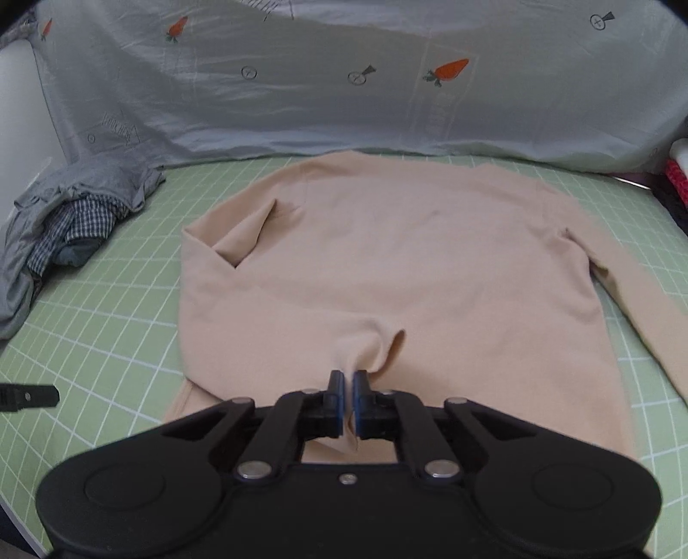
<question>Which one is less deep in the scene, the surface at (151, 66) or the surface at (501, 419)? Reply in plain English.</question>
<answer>Of the surface at (151, 66) and the surface at (501, 419), the one in front from the camera's view is the surface at (501, 419).</answer>
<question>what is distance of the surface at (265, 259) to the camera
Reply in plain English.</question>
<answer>Seen from the camera, the surface at (265, 259) lies at a depth of 12.8 inches.</answer>
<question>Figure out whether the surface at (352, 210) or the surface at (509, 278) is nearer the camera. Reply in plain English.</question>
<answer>Looking at the surface at (509, 278) and the surface at (352, 210), the camera sits closer to the surface at (509, 278).</answer>
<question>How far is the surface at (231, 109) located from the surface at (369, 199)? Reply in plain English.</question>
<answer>The direct distance between the surface at (231, 109) and the surface at (369, 199) works out to 14.0 inches.</answer>
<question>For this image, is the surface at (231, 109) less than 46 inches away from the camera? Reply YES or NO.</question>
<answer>YES</answer>
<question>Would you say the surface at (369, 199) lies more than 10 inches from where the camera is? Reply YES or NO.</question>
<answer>YES</answer>
